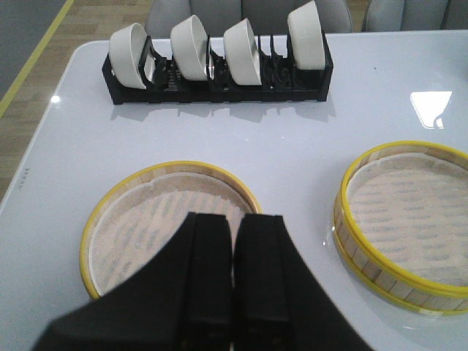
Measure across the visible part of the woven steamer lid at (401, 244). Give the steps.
True span ≈ 22.1 cm
Edges: (401, 142), (401, 305)
Span in pixels = 305 − 142 = 163 px
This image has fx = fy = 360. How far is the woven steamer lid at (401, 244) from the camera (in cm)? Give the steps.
Distance from the camera = focal length × true span ÷ span in pixels = 360 × 22.1 ÷ 163 = 48.8 cm
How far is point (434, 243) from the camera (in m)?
0.447
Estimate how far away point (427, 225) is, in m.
0.464
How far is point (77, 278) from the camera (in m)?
0.466
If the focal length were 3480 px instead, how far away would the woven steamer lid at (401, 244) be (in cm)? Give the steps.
Distance from the camera = focal length × true span ÷ span in pixels = 3480 × 22.1 ÷ 163 = 471.8 cm
